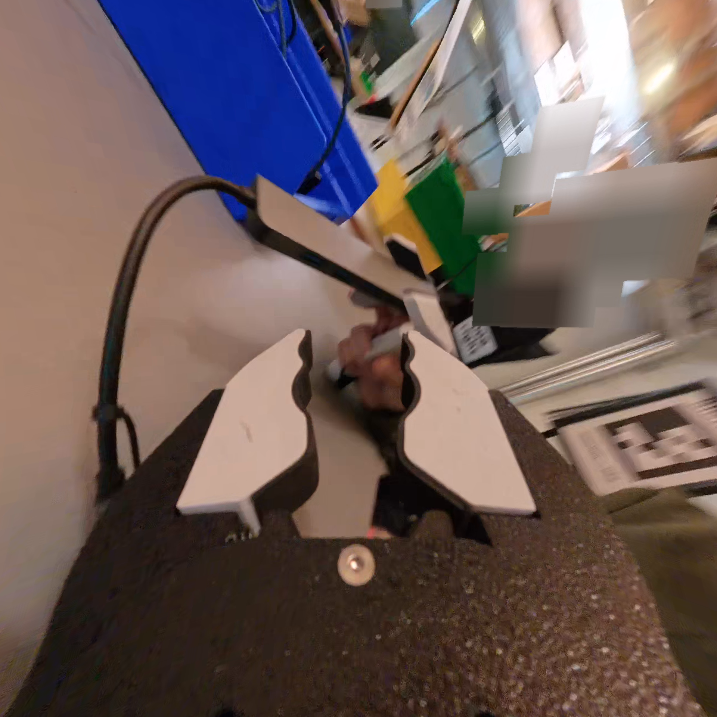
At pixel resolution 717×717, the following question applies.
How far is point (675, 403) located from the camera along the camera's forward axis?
645 millimetres

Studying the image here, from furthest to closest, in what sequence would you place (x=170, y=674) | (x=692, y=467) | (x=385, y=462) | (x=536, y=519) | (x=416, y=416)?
(x=692, y=467) → (x=385, y=462) → (x=416, y=416) → (x=536, y=519) → (x=170, y=674)

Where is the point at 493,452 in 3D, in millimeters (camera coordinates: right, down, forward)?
(33, 23, 72)

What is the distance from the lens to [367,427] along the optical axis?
0.322 m

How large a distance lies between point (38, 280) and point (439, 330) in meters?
0.189

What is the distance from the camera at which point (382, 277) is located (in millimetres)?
168

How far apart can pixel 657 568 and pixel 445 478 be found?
321mm

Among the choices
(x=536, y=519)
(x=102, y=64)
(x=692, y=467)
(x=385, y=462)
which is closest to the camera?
(x=536, y=519)

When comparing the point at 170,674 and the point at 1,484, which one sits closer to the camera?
the point at 170,674

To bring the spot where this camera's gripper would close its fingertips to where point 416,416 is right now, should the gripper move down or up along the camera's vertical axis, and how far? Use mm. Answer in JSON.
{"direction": "down", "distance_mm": 27}

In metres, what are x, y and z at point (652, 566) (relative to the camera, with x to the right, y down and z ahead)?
(0.242, 0.172, 0.248)

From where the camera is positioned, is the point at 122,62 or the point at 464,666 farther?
the point at 122,62

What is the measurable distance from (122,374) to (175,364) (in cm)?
2.6

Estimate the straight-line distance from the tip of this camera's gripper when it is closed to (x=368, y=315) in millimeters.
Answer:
331

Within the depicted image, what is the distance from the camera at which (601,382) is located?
11.495 feet

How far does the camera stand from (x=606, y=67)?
103.75 inches

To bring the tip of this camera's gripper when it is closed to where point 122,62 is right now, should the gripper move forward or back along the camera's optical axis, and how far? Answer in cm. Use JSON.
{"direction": "forward", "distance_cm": 7.4}

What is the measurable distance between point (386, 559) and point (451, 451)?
3.1 centimetres

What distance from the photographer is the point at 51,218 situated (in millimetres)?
136

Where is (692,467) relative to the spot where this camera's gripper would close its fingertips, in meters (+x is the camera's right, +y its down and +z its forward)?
(0.610, 0.209, 0.406)

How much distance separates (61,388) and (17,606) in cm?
6.8

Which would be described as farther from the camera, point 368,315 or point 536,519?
point 368,315

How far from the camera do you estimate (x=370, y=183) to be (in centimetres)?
39.9

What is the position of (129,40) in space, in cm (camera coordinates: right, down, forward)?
(-17.2, -23.9, 22.6)

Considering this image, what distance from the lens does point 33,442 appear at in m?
0.102

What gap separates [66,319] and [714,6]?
4867 mm

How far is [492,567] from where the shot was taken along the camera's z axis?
49mm
